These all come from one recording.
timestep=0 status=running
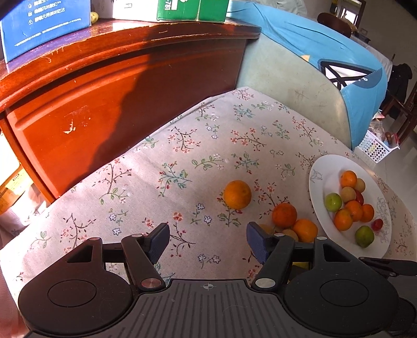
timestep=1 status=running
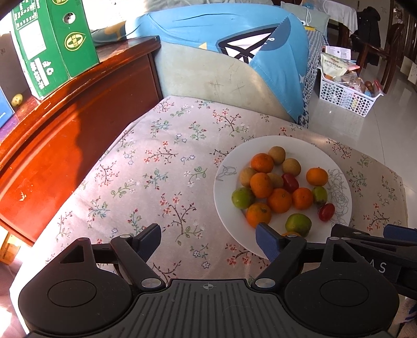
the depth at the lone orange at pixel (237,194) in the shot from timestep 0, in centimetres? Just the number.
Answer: 22.2
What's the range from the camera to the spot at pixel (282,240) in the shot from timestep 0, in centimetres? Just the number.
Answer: 9.9
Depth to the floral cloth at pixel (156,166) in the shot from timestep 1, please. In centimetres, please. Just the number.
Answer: 32.1
